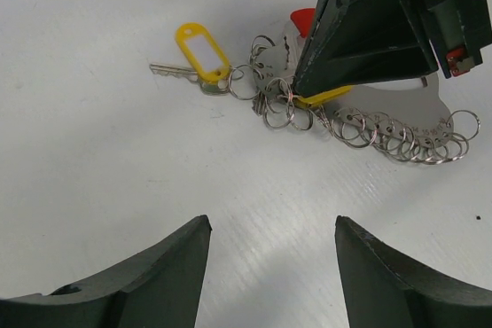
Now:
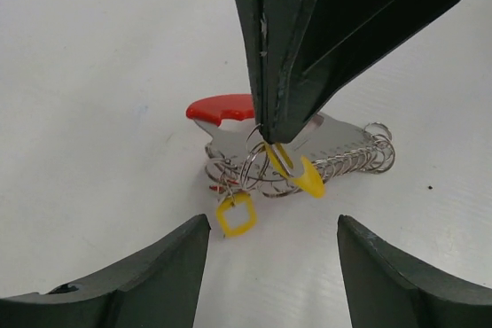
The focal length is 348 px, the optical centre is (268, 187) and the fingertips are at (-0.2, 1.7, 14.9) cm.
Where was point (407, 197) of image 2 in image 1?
[452, 211]
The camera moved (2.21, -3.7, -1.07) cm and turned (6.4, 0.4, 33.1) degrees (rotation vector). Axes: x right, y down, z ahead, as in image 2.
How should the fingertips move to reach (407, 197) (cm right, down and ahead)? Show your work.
Same point in image 1: (452, 211)
Lens distortion: small
With the camera's turn undone = (452, 211) rotated by (-6.4, -0.4, -33.1) degrees = (443, 144)
Disparity in y = 144 − 197 = -53 px
Pixels from centre = 144 − 187 = -43 px
Depth = (focal length × move down − pixels from centre × move ahead) / disparity = (348 × (-3.7) − (-43) × (-1.07)) / (-53) = (-1287.6 − 46.01) / (-53) = -1333.61 / (-53) = 25.2 cm
Right of the camera ≈ 10.3 cm
Down from the camera ≈ 0.7 cm
From the fingertips = (right, down, depth) − fingertips = (10.3, 0.7, 25.2) − (-0.2, 1.7, 14.9) = (10.5, -1.0, 10.3) cm
Between the fingers? no
